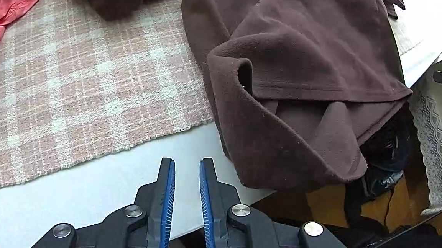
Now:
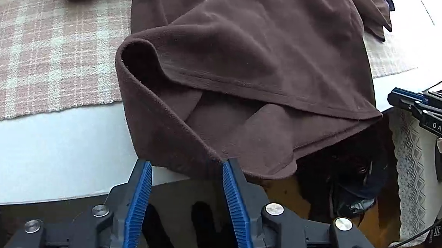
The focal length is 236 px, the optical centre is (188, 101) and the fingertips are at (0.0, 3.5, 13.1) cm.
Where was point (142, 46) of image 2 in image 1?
[246, 64]
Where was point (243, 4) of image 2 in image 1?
[286, 3]
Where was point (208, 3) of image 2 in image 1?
[261, 7]
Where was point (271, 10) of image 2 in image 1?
[309, 7]
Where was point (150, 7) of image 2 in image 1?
[206, 18]
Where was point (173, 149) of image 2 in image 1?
[285, 168]
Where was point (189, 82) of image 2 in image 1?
[266, 94]
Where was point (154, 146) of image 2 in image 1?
[268, 170]
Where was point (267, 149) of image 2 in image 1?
[342, 146]
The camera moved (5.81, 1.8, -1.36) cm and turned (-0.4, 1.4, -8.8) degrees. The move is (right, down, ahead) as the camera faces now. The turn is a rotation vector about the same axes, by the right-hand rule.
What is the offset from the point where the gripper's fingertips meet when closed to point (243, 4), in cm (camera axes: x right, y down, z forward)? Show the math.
Same point in image 1: (286, 3)
Lens distortion: too large to triangulate
Estimated depth ≈ 24.8 cm
Right of the camera ≈ 6.2 cm
Down from the camera ≈ -11.1 cm
Offset = (right, down, depth) - fingertips = (6.2, -11.1, 24.8) - (0.0, 3.5, 13.1) = (6.2, -14.6, 11.7) cm
Between the fingers? no
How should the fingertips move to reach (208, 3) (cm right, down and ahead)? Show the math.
Same point in image 1: (261, 7)
Lens distortion: too large to triangulate
Estimated depth ≈ 23.1 cm
Right of the camera ≈ 2.1 cm
Down from the camera ≈ -10.3 cm
Offset = (right, down, depth) - fingertips = (2.1, -10.3, 23.1) - (0.0, 3.5, 13.1) = (2.1, -13.8, 10.0) cm
Between the fingers? no
